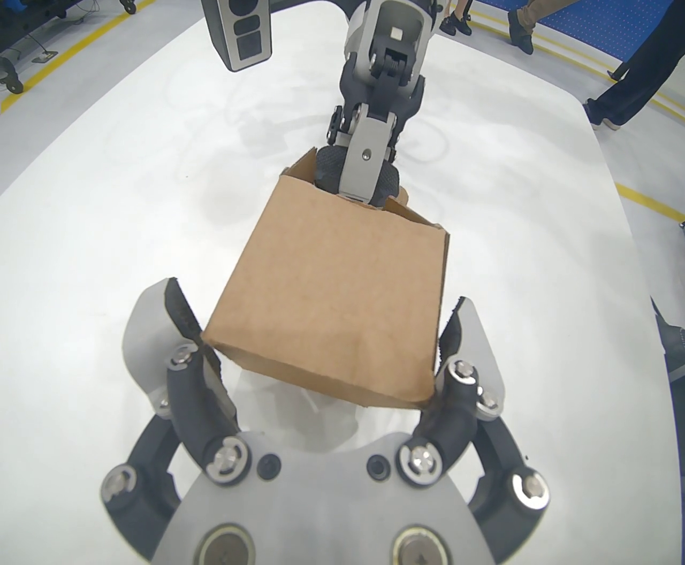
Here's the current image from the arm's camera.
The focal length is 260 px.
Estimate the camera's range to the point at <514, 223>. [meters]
0.242 meters
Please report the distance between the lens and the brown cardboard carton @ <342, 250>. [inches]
4.4 inches
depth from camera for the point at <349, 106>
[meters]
0.146 meters
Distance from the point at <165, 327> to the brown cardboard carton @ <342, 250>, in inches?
2.8 inches
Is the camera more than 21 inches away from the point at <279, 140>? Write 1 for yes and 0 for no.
0
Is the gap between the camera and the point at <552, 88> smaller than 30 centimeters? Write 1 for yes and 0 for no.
0
